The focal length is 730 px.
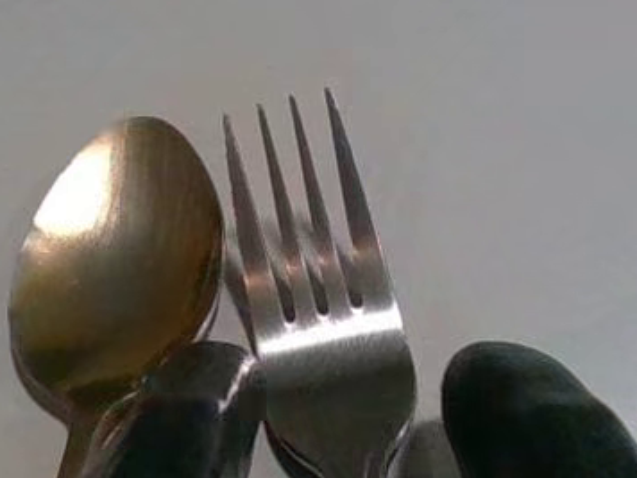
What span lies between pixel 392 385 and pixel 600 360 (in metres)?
0.035

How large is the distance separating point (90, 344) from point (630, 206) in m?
0.098

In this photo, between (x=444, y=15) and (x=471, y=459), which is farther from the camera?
(x=444, y=15)

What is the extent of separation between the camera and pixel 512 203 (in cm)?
13.7

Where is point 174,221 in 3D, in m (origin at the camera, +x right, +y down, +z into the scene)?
(-0.025, -0.003, 0.127)

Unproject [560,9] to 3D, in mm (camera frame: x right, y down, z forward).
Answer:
(54, -51, 170)

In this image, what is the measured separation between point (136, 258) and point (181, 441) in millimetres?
59

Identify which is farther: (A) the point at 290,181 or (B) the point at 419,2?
(B) the point at 419,2

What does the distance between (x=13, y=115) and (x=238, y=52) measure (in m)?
0.057

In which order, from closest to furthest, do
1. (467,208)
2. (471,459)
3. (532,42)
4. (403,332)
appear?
(471,459) → (403,332) → (467,208) → (532,42)

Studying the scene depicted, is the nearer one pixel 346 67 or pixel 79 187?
pixel 79 187

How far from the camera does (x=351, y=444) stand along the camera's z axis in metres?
0.105

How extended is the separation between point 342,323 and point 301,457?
23 mm

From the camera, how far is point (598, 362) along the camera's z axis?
11.7cm

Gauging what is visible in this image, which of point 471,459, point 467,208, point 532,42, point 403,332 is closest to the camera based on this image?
point 471,459

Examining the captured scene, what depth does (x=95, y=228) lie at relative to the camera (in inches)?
5.03

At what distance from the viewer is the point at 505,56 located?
163 millimetres

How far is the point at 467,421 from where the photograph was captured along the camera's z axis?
85 millimetres

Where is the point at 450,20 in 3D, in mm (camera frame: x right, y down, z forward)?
(30, -50, 173)

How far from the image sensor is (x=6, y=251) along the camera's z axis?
0.149 metres

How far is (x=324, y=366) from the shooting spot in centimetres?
11.3

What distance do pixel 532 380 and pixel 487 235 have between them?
0.055m

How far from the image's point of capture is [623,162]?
0.459 feet
